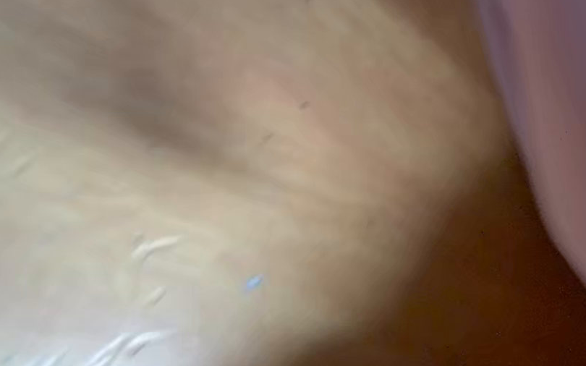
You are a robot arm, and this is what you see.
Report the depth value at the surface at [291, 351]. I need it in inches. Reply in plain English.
The range from the camera to the surface at [291, 351] is 6.3in.
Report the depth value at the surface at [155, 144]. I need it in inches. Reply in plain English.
The range from the camera to the surface at [155, 144] is 5.4in.
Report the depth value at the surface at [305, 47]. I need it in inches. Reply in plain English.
The range from the camera to the surface at [305, 47] is 5.5in.
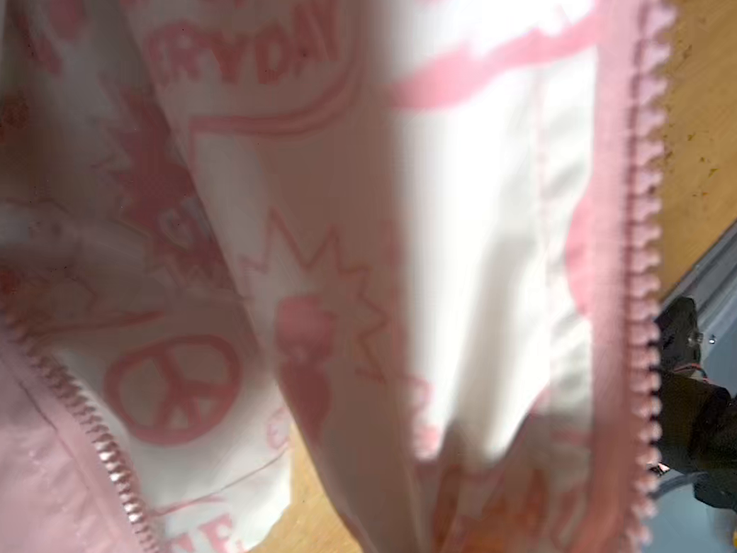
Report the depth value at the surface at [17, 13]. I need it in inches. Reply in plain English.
The range from the camera to the surface at [17, 13] is 5.9in.
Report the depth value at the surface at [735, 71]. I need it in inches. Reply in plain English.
The range from the camera to the surface at [735, 71] is 14.5in.
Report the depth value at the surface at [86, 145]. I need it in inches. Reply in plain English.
The range from the camera to the surface at [86, 145] is 6.2in.
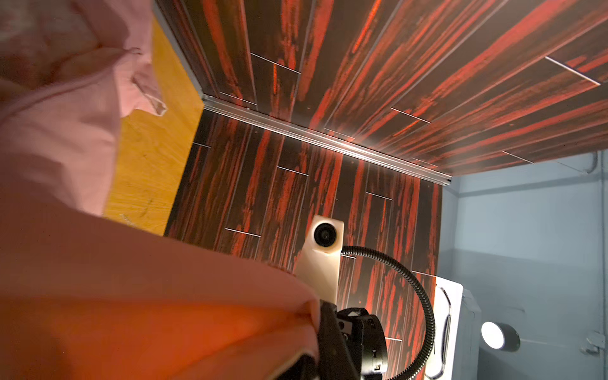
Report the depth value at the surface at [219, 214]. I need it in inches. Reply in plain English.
The range from the camera to the surface at [219, 214] is 26.7in.
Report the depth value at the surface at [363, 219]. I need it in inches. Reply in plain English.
The range from the camera to the surface at [363, 219] is 30.4in.
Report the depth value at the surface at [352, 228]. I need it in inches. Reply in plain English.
The range from the camera to the surface at [352, 228] is 29.9in.
